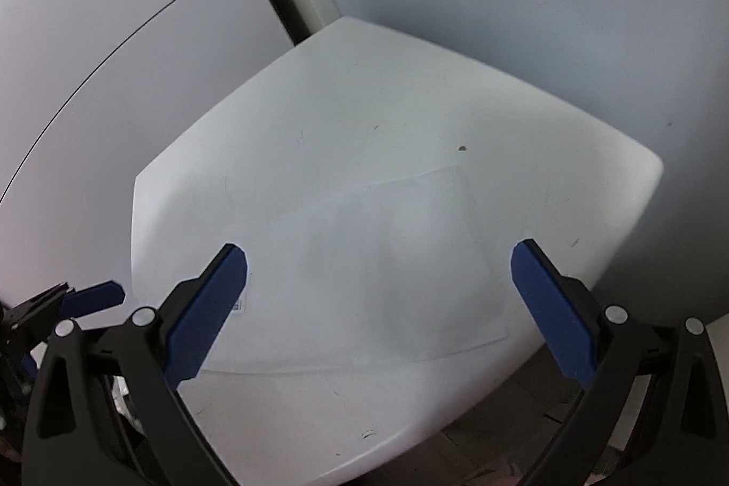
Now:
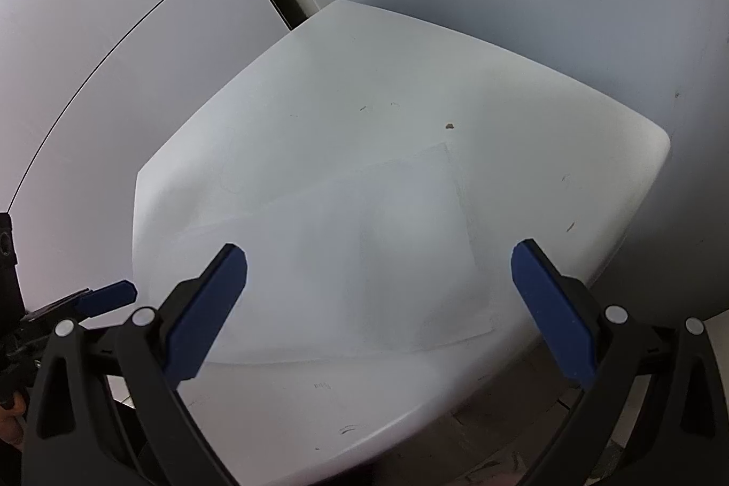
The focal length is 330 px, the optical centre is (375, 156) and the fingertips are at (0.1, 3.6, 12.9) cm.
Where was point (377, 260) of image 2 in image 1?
[390, 274]
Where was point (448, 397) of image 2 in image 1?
[462, 401]
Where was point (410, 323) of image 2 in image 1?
[425, 333]
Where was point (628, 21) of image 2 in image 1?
[628, 54]
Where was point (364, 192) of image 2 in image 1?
[375, 210]
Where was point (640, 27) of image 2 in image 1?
[639, 60]
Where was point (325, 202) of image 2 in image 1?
[335, 219]
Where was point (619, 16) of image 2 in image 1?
[620, 49]
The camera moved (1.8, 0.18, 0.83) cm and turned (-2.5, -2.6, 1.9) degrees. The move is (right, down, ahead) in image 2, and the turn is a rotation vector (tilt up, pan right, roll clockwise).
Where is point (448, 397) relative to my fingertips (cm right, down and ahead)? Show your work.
In image 1: (462, 401)
Lens distortion: too large to triangulate
Depth by eye ≈ 11.4 cm
Right of the camera ≈ 3.2 cm
Down from the camera ≈ 10.6 cm
From the fingertips = (right, down, depth) - fingertips = (3.2, 10.6, 11.4) - (0.1, 3.6, 12.9) = (3.1, 7.0, -1.5) cm
Would the fingertips close on that exact spot? no
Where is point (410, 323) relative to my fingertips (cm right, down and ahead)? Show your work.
In image 1: (425, 333)
Lens distortion: too large to triangulate
Depth by eye ≈ 14.1 cm
Right of the camera ≈ 1.6 cm
Down from the camera ≈ 7.9 cm
From the fingertips = (right, down, depth) - fingertips = (1.6, 7.9, 14.1) - (0.1, 3.6, 12.9) = (1.5, 4.3, 1.2) cm
Would the fingertips close on that exact spot? no
